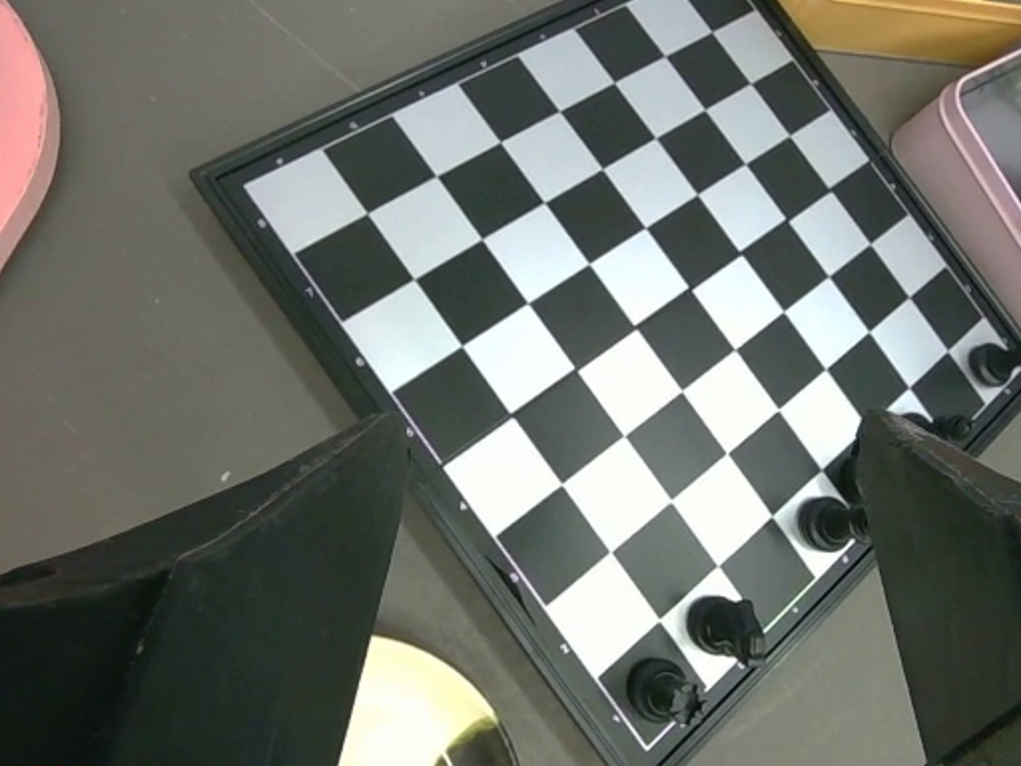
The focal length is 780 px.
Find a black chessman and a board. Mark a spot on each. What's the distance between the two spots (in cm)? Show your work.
Black chessman: pixel (661, 695), depth: about 30.8 cm
Board: pixel (625, 256), depth: about 37.1 cm
Gap in the image plane: about 18.1 cm
Depth gap = 37.1 - 30.8 = 6.3 cm
Distance = sqrt(gap in the image plane^2 + depth gap^2) = sqrt(18.1^2 + 6.3^2) = 19.2 cm
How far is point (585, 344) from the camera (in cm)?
35.2
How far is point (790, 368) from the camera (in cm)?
38.3
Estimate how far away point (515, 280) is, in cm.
35.0
